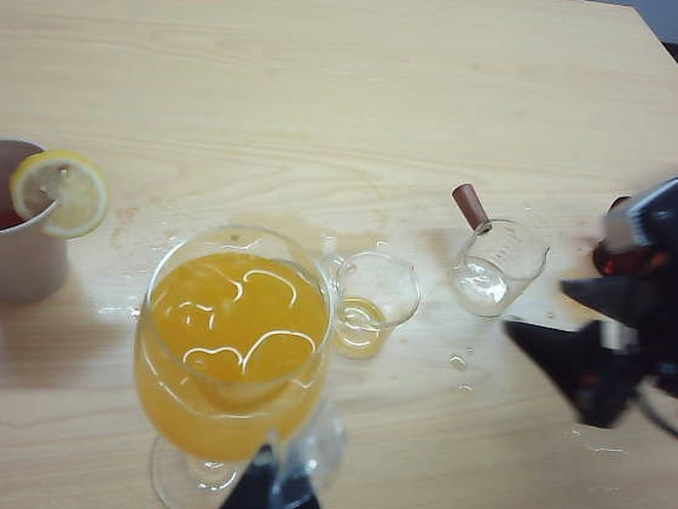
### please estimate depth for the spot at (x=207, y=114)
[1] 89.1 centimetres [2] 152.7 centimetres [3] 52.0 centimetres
3

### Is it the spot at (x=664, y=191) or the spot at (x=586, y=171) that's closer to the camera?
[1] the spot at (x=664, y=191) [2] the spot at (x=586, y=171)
1

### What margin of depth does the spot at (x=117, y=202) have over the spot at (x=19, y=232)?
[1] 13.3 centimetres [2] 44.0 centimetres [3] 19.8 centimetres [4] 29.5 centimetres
1

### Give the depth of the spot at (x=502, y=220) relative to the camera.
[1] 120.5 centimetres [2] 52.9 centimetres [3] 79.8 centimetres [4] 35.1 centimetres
2

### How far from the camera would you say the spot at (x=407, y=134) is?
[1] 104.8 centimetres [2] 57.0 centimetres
2

